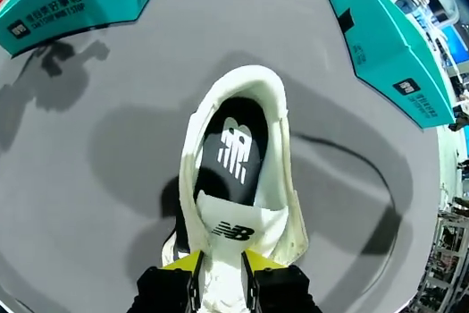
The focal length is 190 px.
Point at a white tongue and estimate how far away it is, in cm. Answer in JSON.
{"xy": [239, 227], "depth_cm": 11.9}
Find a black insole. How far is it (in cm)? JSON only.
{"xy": [235, 139], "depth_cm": 17.2}
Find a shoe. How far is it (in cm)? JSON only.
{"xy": [238, 195], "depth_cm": 17.4}
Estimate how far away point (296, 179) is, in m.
0.232
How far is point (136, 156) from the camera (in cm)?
20.1
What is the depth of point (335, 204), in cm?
24.3
